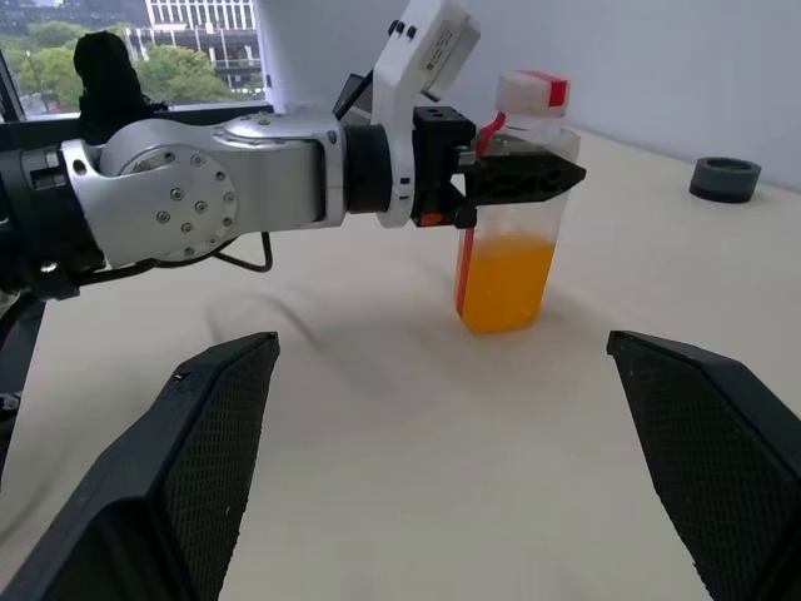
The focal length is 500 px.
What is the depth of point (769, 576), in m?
0.063
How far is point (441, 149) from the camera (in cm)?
27.0
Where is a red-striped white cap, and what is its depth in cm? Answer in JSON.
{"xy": [527, 93], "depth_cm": 29.0}
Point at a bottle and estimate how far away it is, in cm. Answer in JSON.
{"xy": [507, 251], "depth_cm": 32.4}
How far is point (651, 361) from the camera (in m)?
0.088
